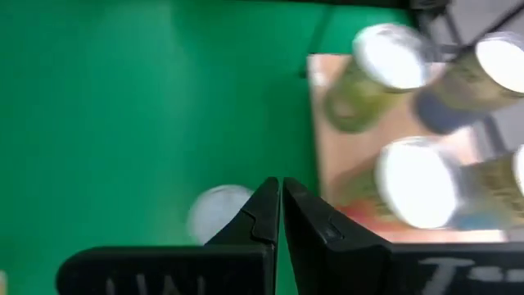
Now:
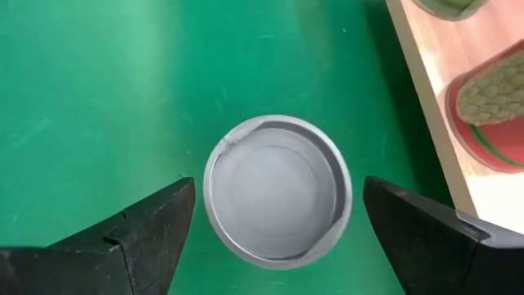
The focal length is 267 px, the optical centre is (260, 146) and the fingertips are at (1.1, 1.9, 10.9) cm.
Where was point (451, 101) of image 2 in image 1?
[333, 189]
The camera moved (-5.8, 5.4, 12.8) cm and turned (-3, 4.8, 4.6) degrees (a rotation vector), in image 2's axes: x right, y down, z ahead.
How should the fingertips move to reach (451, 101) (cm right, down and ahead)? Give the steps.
Same point in image 1: (333, 189)
Lens distortion: small
Without the rotation = (333, 189) rotated by (3, -4.8, -4.6) degrees = (312, 169)
Disparity in x = 312 - 451 = -139 px
Pixels from centre = 312 - 260 = 52 px
Depth = (focal length * move right - pixels from centre * move ahead) / disparity = (267 * (-5.8) - 52 * 12.8) / (-139) = (-1548.6 - 665.6) / (-139) = -2214.2 / (-139) = 15.9 cm
Right of the camera ~ 11.5 cm
Down from the camera ~ -2.7 cm
From the fingertips = (right, down, depth) - fingertips = (11.5, -2.7, 15.9) - (1.1, 1.9, 10.9) = (10.4, -4.6, 5.0) cm
Between the fingers? no
